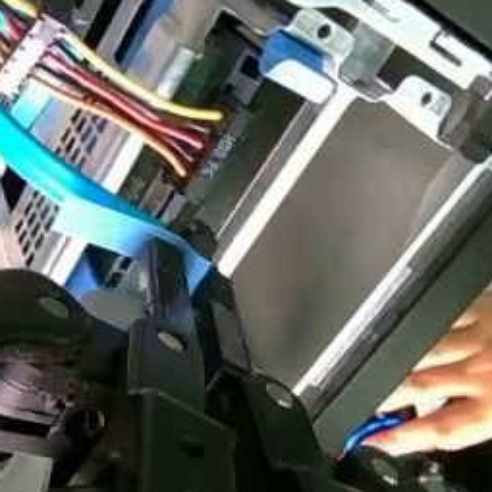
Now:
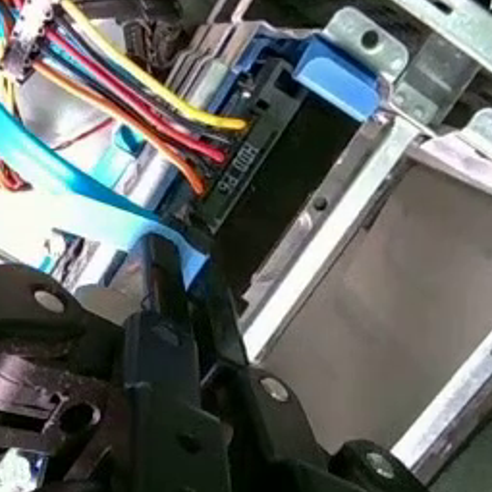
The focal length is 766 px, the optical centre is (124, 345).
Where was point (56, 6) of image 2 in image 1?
[58, 39]
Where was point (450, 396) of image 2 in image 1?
[376, 299]
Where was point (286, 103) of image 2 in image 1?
[248, 83]
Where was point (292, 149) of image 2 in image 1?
[254, 122]
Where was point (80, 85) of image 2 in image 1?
[71, 94]
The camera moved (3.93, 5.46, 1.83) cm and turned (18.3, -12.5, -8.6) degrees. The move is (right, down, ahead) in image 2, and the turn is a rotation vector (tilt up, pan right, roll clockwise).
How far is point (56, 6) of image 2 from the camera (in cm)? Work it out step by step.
Same point in image 1: (58, 39)
Lens distortion: small
Without the rotation = (58, 39) rotated by (-18.3, 12.5, 8.6) degrees = (252, 303)
Disparity in y = 303 - 6 = 297 px
Pixels from centre = 303 - 345 = -42 px
Depth = (focal length × move down - pixels from centre × move ahead) / disparity = (766 × 5.46 - (-42) × 1.83) / 297 = (4182.36 - (-76.86)) / 297 = 4259.22 / 297 = 14.3 cm
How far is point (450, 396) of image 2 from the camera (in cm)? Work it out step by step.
Same point in image 1: (376, 299)
Lens distortion: small
Without the rotation = (376, 299) rotated by (-18.3, 12.5, 8.6) degrees = (581, 616)
Disparity in y = 616 - 396 = 220 px
Pixels from centre = 616 - 345 = 271 px
Depth = (focal length × move down - pixels from centre × move ahead) / disparity = (766 × 5.46 - 271 × 1.83) / 220 = (4182.36 - 495.93) / 220 = 3686.43 / 220 = 16.8 cm
